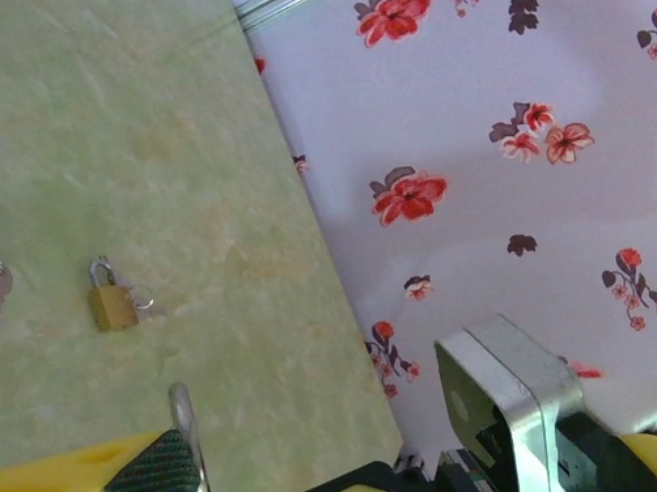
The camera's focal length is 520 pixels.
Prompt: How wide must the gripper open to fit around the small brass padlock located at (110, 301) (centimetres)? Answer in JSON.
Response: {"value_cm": 2}

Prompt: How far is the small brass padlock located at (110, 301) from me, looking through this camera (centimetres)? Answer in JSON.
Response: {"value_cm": 29}

